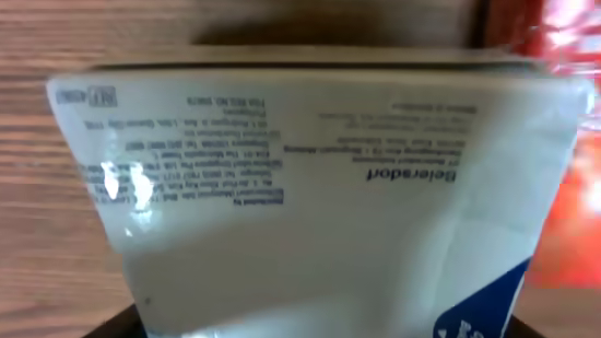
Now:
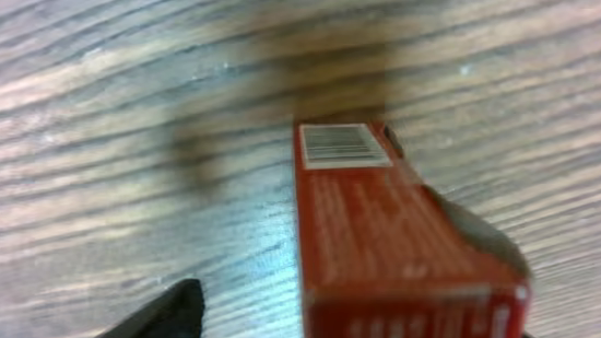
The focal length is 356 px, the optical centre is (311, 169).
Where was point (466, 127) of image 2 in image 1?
out of view
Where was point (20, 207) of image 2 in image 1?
out of view
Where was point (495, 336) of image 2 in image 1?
on the gripper
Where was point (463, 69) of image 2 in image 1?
out of view
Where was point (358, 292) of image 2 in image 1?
moved
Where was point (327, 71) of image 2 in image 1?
out of view
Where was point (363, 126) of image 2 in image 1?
out of view
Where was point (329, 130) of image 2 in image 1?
out of view
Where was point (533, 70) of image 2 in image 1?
out of view
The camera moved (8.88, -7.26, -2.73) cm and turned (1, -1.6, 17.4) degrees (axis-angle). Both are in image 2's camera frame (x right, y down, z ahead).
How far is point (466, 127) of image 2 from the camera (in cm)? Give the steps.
In image 1: out of view, so can't triangulate
Depth by eye ≈ 11.1 cm
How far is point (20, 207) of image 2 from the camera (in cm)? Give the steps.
In image 1: out of view, so can't triangulate
Depth by eye ≈ 11.2 cm
